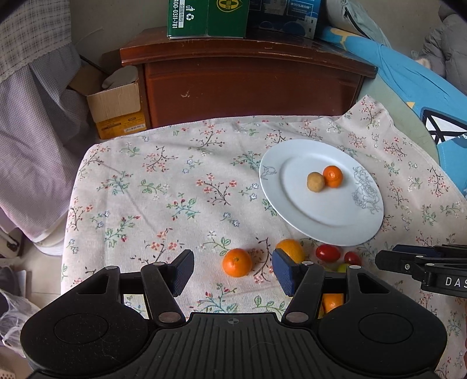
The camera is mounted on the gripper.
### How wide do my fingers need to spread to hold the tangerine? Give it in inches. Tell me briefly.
About 1.2 in.

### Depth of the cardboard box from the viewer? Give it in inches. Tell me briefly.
Maybe 15.9 in.

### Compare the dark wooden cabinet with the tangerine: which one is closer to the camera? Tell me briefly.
It's the tangerine.

